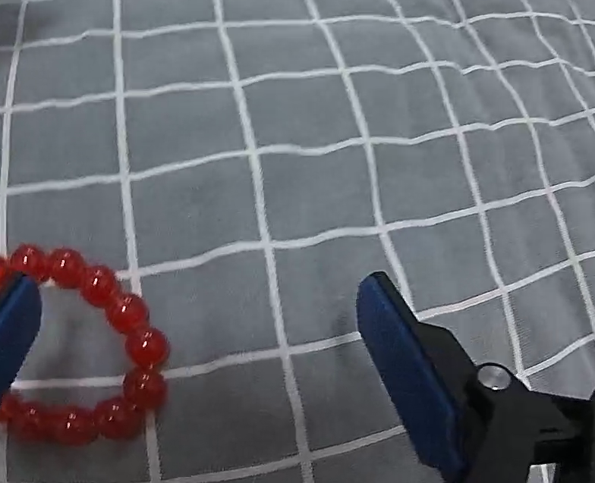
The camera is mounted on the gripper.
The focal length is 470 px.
The spot at (392,290) has a depth from the camera of 11 centimeters.
The spot at (278,163) has a depth from the camera of 18 centimeters.
The spot at (224,67) has a depth from the camera of 19 centimeters.
The spot at (585,142) has a depth from the camera of 22 centimeters.
The spot at (539,303) has a depth from the camera of 18 centimeters.
The spot at (551,22) has a depth from the camera of 24 centimeters.
